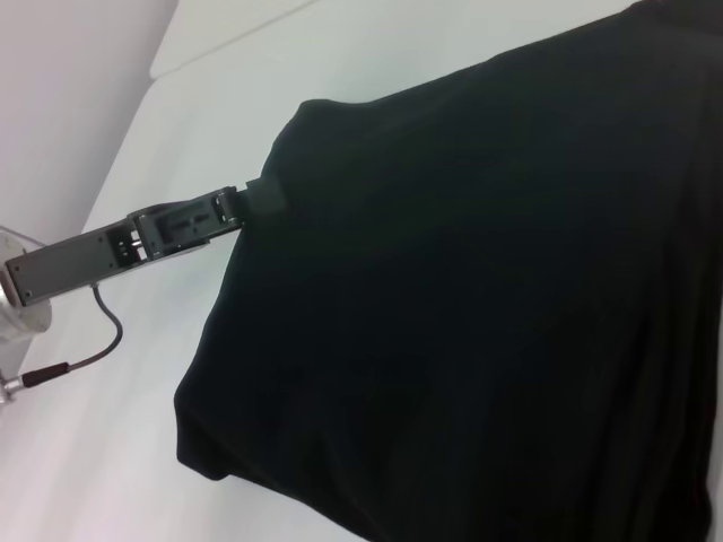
Comparing the point at x=314, y=40 with the point at x=523, y=238, the object at greater depth is the point at x=314, y=40.
The estimated depth of the point at x=343, y=210 from the camera is 38 cm.
For the point at x=159, y=183 versus the point at x=653, y=127, closer to the camera is the point at x=653, y=127.
From where the picture was taken, the point at x=106, y=392 is about 53 cm away.
The distance from the camera to the point at x=543, y=49 comes out to 32 cm.
The estimated distance from the point at x=653, y=127 to the point at x=543, y=49 is 8 cm.
As the crow flies, the point at x=106, y=392 to the point at x=523, y=238 is 38 cm.
